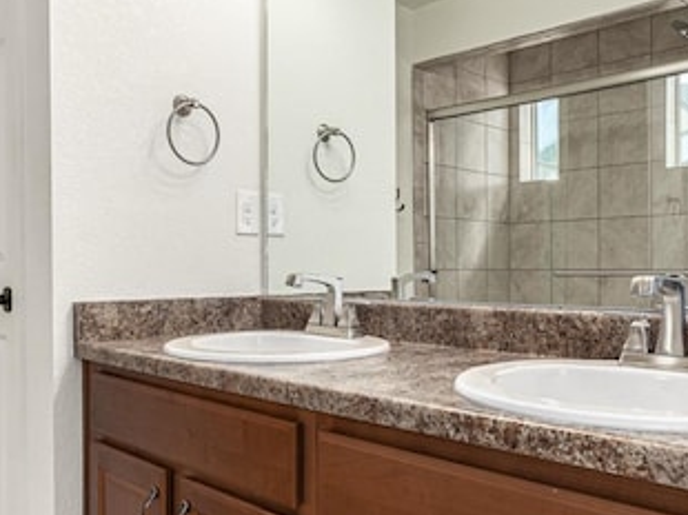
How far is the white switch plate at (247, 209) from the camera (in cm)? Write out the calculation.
Endpoints: (247, 189), (247, 235)
Actual span ~ 13.0 cm
Apparent span = 235 - 189 = 46 px
Focal length ~ 700 px
Distance from the camera = focal length * actual span / apparent span = 700 * 13.0 / 46 = 197.8 cm
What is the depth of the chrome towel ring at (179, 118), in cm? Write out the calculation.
Endpoints: (193, 96), (193, 168)
Actual span ~ 18.5 cm
Apparent span = 168 - 96 = 72 px
Distance from the camera = focal length * actual span / apparent span = 700 * 18.5 / 72 = 179.9 cm
